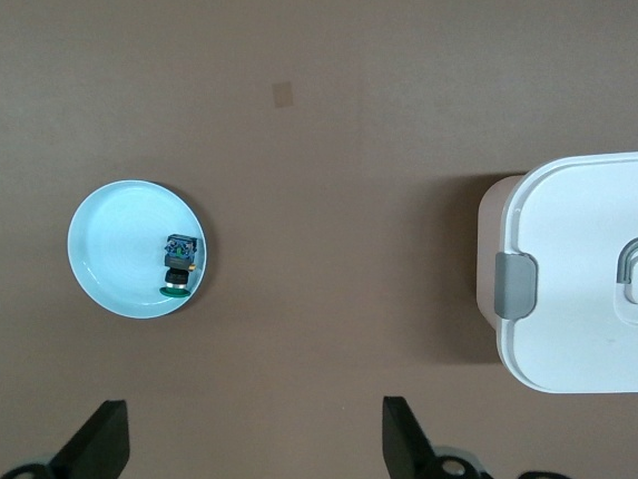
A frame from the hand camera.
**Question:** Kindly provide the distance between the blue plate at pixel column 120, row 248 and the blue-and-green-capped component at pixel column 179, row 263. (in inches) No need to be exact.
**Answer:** roughly 4 in

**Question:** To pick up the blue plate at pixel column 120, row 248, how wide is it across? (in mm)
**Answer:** roughly 186 mm

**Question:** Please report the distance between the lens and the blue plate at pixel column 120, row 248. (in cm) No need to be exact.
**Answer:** roughly 58 cm

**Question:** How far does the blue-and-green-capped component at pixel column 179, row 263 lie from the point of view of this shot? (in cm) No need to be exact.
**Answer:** roughly 55 cm

